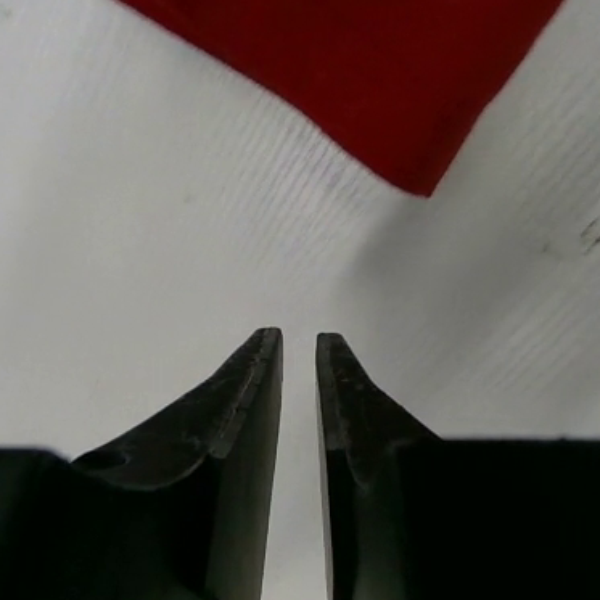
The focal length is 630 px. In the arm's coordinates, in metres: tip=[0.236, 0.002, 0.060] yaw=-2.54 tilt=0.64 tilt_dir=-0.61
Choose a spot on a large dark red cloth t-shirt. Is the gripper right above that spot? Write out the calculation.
Large dark red cloth t-shirt: at (383, 2)
Spot straight below the gripper: (346, 284)
Offset right in the picture ≈ 0.010 m
Offset up in the picture ≈ 0.080 m
Picture right, in the arm's axes = (cos(yaw), sin(yaw)) = (cos(-2.54), sin(-2.54)) = (-0.824, -0.566)
Picture up, in the arm's axes = (-sin(yaw), cos(yaw)) = (0.566, -0.824)
Move = offset right × picture right + offset up × picture up = 0.010 × (-0.824, -0.566) + 0.080 × (0.566, -0.824) = (0.037, -0.072) m
Target = tip + move = (0.236, 0.002) + (0.037, -0.072) = (0.273, -0.070) m
Distance to move = √(0.037² + (-0.072)²) = 0.081 m
Lined up (within 0.02 m)? 0.081 ≥ 0.02, so no
